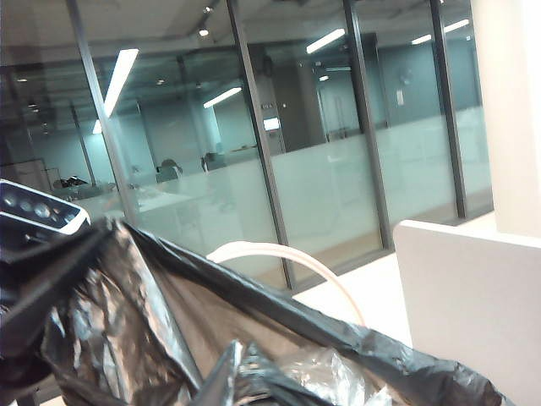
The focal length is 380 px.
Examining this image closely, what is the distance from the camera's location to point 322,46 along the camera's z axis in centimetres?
327.4

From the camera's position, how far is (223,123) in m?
3.000

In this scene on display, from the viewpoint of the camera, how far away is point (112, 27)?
8.660 feet

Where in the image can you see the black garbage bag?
[168, 338]

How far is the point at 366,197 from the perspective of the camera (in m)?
3.495

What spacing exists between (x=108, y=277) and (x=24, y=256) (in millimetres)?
49

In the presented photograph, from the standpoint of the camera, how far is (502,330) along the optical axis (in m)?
0.623

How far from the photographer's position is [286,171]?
314.9 cm

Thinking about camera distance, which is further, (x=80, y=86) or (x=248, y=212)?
(x=248, y=212)

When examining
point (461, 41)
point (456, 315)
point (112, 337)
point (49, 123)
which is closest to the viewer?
point (112, 337)

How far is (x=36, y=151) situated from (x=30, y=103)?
0.318 meters

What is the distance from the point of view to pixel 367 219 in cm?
351.3

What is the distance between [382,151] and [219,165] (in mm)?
1531

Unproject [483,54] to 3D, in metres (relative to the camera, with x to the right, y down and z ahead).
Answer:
(1.144, -0.811, 2.128)

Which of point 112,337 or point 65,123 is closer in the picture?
point 112,337

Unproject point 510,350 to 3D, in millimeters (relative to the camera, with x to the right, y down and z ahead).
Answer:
(379, 239, 620)

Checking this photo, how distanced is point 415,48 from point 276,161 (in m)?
1.801

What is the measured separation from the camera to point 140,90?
2.767 meters
